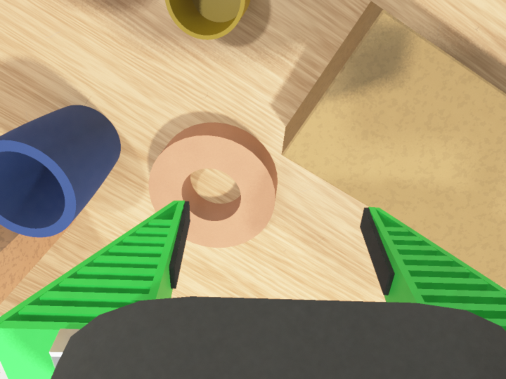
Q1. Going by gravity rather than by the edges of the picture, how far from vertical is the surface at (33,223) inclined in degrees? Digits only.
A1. 1

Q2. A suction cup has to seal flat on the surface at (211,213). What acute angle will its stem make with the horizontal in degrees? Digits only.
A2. 0

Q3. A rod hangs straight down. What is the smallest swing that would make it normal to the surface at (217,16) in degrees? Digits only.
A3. 0

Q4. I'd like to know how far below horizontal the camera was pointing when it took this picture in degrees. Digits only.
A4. 61

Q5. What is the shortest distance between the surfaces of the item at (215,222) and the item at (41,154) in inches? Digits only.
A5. 0.8

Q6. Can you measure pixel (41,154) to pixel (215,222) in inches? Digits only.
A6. 3.7

